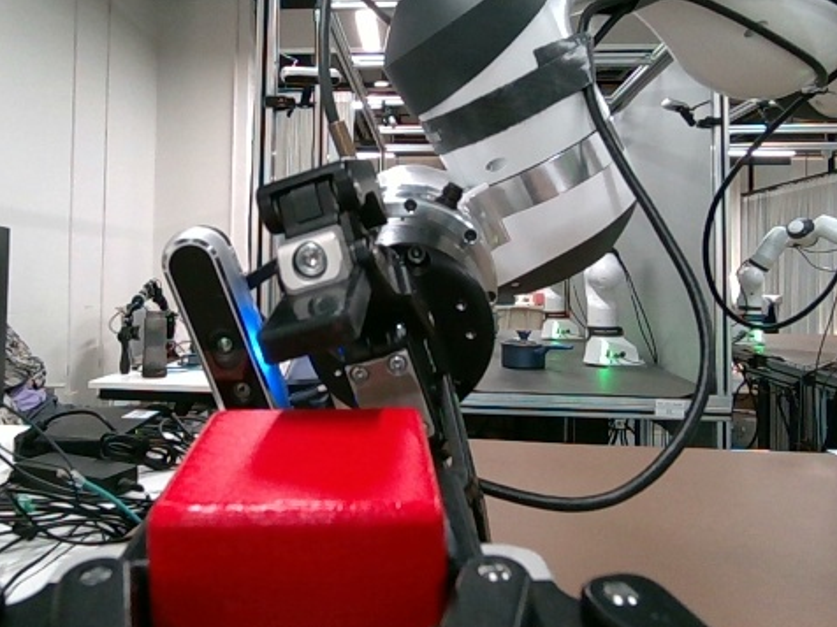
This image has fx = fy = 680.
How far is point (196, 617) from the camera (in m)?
0.106
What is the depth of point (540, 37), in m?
0.340
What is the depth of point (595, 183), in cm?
34.3
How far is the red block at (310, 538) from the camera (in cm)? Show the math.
Actual size ≈ 4.7 cm
Endpoints: (148, 538), (443, 538)
Size in the image = 443 - 148 = 295 px
Depth = focal length * actual size / size in the image = 680 * 4.7 / 295 = 10.8 cm
